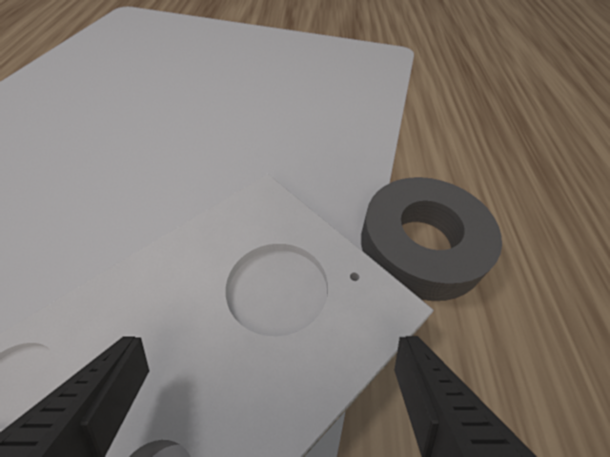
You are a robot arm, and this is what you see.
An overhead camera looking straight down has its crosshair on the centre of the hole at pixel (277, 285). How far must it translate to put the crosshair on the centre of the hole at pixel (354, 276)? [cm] 3.5
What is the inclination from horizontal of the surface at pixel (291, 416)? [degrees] 0
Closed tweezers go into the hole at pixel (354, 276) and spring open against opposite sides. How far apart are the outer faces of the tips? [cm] 0.5
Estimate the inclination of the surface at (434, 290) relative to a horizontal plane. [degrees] 90
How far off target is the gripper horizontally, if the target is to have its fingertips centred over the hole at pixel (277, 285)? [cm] 3.5
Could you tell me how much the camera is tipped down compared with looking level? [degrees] 53
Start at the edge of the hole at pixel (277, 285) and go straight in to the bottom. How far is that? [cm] 0.6
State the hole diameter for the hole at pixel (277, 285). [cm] 4.5
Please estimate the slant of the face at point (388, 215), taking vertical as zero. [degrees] 90
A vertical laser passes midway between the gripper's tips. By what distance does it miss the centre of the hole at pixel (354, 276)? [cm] 5.3
